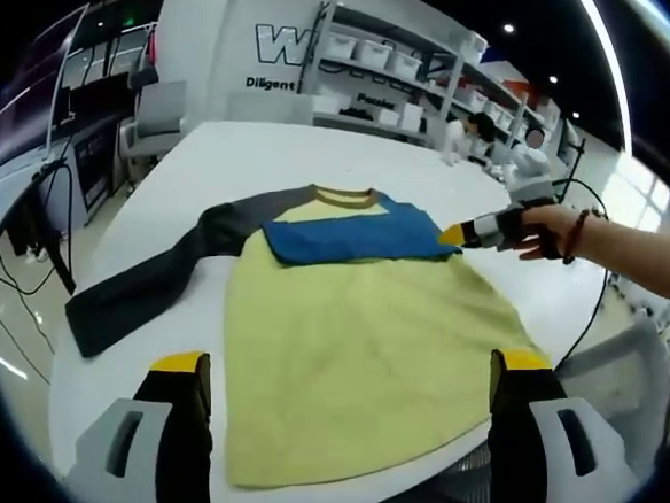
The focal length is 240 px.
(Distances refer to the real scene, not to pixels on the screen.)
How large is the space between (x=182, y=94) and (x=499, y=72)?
454.7 cm

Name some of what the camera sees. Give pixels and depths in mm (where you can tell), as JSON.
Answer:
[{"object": "black cable", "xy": [598, 306]}, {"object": "white table", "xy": [265, 144], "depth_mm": 662}, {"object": "brown collar", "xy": [345, 198], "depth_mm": 447}, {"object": "yellow shirt", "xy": [357, 327], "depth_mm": 231}, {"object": "blue sleeve", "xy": [351, 233], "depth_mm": 350}, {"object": "chair", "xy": [156, 116]}]

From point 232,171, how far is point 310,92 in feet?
5.84

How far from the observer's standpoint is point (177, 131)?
158.5 cm

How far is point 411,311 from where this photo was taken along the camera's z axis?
0.847 ft

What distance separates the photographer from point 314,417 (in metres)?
0.15

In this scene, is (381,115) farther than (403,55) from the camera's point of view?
Yes

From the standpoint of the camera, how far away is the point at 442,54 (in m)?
1.94

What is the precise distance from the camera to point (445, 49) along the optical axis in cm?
173.3

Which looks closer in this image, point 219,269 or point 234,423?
point 234,423

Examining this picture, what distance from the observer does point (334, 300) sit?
254mm

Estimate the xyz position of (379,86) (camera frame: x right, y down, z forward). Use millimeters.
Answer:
(502, -1987, 2419)

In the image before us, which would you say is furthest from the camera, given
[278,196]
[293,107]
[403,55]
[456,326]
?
[403,55]

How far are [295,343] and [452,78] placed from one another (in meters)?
2.94

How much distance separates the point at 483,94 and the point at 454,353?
13.338 feet

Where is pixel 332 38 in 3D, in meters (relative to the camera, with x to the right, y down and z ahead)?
(-0.064, -1.842, 1.512)

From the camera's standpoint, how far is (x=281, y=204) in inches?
14.93

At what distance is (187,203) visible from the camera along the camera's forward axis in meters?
0.34
